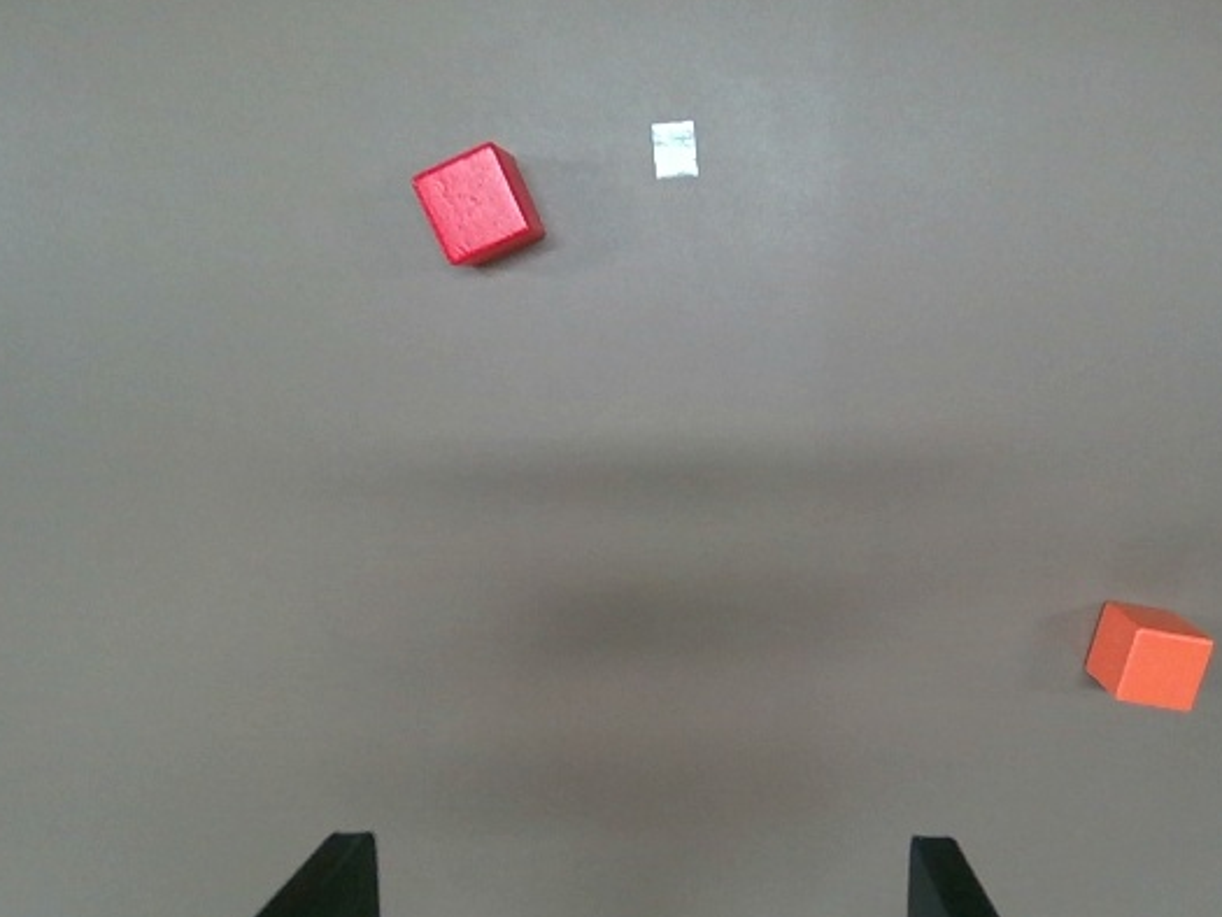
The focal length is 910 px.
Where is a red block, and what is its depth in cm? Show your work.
Position in the image: (475, 196)
Endpoints: (457, 157), (500, 255)
Span in the image = √((500 − 457)² + (255 − 157)²) = 107 px
True span ≈ 5.4 cm
Depth = focal length × true span ÷ span in the image = 910 × 5.4 ÷ 107 = 45.9 cm
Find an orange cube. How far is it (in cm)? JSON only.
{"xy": [1148, 655], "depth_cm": 54.4}
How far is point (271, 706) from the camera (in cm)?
60.2
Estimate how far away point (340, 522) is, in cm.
57.0
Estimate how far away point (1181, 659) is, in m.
0.54
